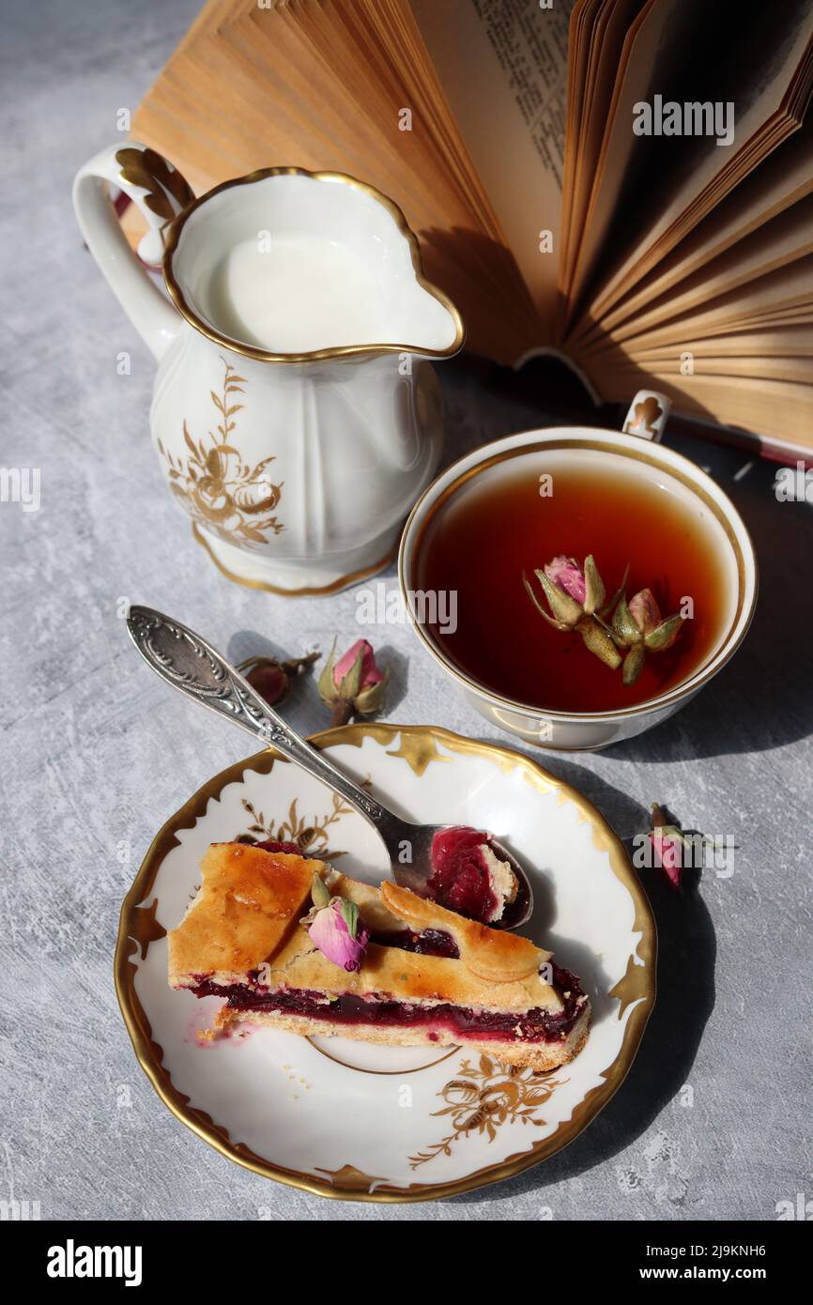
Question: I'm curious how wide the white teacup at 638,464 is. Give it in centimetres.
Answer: 9.5 centimetres

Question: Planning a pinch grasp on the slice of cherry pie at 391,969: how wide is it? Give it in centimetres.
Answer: 3.9 centimetres

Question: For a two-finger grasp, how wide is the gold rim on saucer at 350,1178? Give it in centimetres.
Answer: 13.3 centimetres

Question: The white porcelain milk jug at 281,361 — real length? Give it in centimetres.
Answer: 12.8 centimetres

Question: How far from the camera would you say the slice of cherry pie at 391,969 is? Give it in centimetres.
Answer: 44.1 centimetres

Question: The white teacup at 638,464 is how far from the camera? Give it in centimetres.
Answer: 49.0 centimetres

